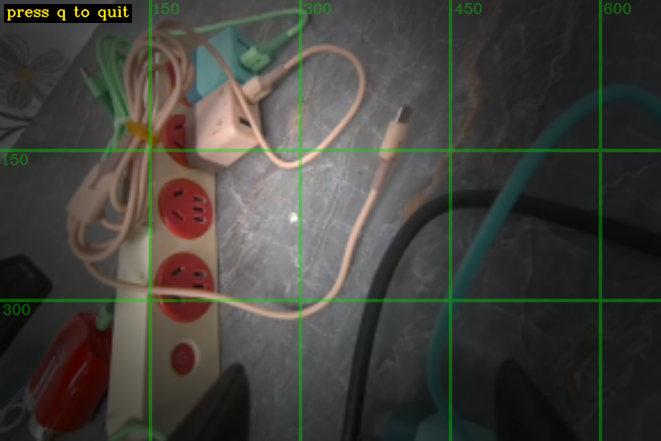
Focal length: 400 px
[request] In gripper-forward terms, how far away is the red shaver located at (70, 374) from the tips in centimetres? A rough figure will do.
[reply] 11
